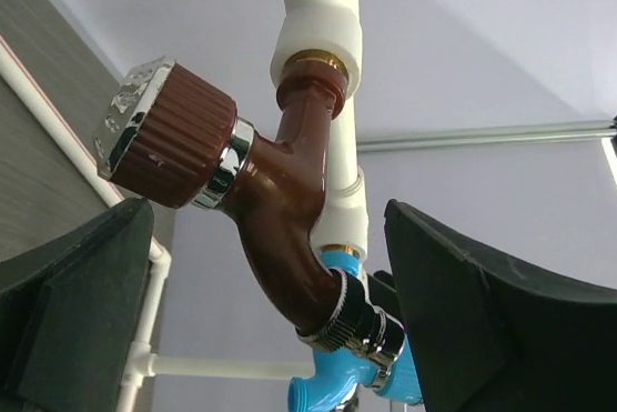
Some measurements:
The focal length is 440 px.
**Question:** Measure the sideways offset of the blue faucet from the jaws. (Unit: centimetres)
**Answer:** 2.3 to the right

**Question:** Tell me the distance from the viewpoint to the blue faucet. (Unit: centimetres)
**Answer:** 23.5

